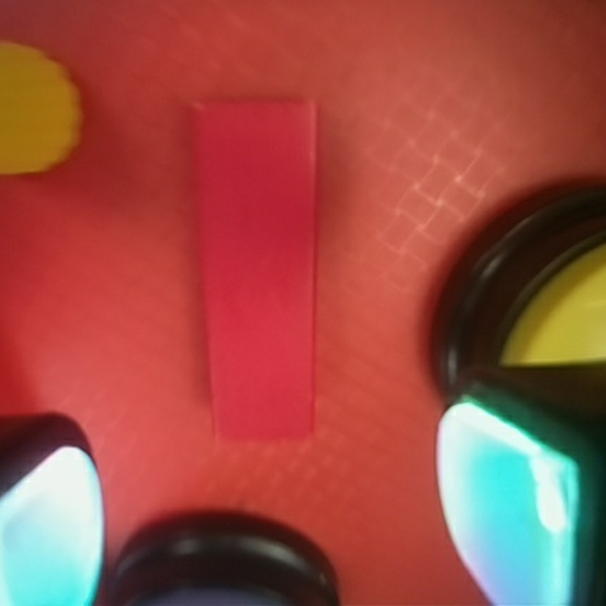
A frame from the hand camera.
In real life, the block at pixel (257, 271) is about 8.8 centimetres long.
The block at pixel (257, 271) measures 2.7 centimetres across.
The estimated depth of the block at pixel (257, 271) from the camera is 11.2 centimetres.
